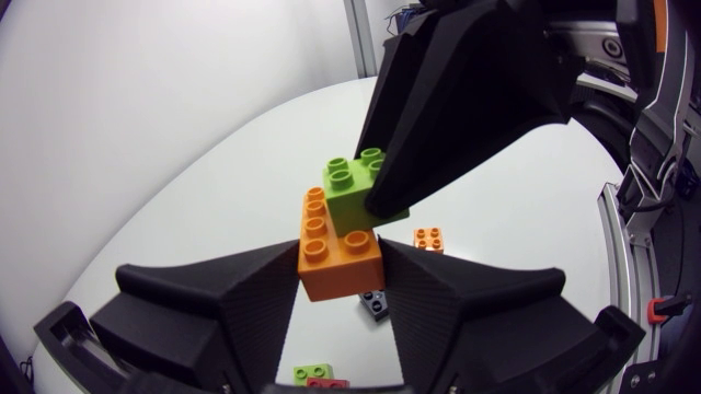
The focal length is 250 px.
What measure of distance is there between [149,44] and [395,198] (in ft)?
2.19

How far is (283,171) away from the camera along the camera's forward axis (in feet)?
1.50

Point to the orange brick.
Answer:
(332,243)

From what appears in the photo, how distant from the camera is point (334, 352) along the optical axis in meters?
0.20

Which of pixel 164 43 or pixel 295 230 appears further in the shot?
pixel 164 43

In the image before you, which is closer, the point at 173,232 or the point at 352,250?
the point at 352,250

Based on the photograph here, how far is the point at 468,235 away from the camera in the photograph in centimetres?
26.5

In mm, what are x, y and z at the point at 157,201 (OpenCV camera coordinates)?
(-438, 57, 481)

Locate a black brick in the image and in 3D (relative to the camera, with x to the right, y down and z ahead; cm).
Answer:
(375, 304), at (3.4, 12.0, 21.3)

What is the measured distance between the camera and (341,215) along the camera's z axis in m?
0.10

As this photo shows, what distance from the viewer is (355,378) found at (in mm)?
170

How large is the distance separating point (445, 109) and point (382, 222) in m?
0.05

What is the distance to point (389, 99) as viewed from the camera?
11.3cm

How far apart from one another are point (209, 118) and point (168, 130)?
0.13 m

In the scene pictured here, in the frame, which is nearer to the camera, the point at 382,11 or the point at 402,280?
the point at 402,280

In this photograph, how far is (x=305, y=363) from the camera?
18.9 cm

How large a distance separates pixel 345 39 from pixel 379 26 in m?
0.24

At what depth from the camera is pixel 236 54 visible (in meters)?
0.64

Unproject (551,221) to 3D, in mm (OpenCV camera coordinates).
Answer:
(283, 58, 237)
